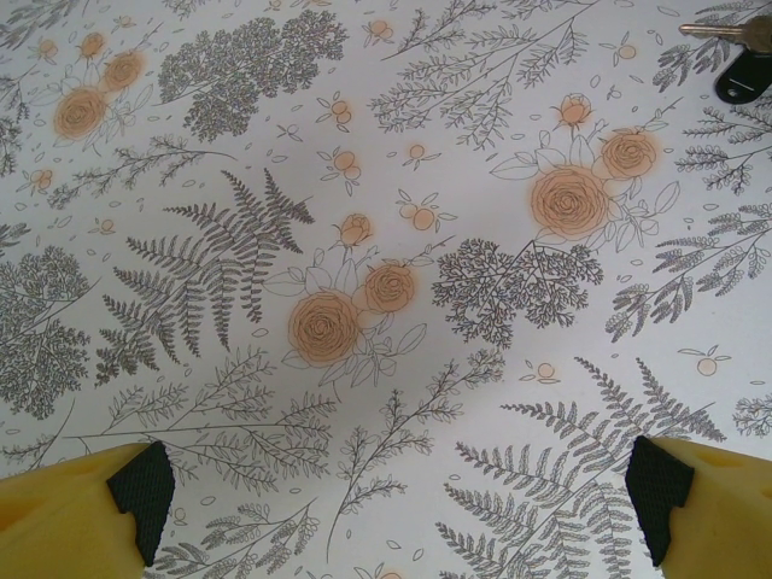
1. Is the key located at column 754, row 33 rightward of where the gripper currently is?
yes
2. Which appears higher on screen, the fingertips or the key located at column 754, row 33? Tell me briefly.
The key located at column 754, row 33 is higher in the photo.
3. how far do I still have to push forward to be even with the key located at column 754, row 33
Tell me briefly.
Roughly 0.223 m ahead of the tips.
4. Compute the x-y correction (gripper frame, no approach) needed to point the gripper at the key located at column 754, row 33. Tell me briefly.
It's 0.197 m right and 0.087 m up.
